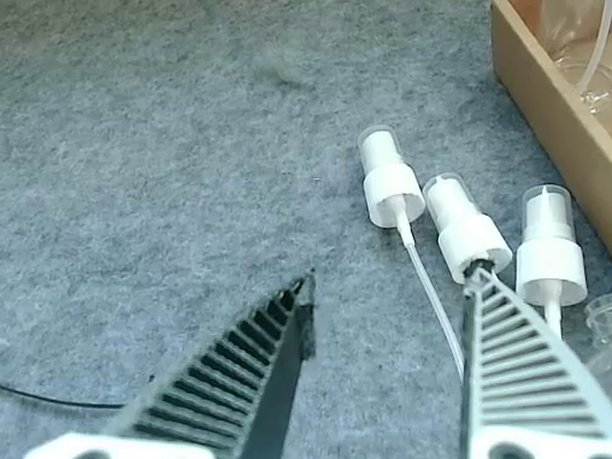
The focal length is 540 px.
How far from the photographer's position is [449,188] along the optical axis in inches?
8.33

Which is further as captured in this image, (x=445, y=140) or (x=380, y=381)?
(x=445, y=140)

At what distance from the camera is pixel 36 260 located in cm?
26.5

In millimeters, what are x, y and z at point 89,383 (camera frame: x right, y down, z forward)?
(-86, 61, 225)

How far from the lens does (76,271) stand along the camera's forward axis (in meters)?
0.256

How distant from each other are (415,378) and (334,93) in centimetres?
14.8

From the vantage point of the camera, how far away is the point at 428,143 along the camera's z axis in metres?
0.244

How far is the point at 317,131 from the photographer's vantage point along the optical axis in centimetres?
26.3

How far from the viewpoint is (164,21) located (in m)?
0.341

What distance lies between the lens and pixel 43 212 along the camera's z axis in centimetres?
28.0

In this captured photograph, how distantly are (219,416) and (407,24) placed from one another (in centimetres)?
25.2

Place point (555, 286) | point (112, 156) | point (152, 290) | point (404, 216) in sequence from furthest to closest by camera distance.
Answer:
1. point (112, 156)
2. point (152, 290)
3. point (404, 216)
4. point (555, 286)

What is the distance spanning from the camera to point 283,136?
0.267 meters

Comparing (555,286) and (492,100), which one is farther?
(492,100)

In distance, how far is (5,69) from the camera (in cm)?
35.4

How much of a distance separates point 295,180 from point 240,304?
0.063 meters

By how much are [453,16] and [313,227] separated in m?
0.142

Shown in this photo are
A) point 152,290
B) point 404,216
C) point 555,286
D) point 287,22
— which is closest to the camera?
point 555,286

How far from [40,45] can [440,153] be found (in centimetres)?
27.5

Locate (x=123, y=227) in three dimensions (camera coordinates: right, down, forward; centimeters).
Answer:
(-8.6, -0.1, 26.3)

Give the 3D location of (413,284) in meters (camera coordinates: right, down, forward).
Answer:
(0.042, 0.022, 0.212)

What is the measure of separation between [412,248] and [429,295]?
0.020 meters

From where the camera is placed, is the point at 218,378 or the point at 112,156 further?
the point at 112,156
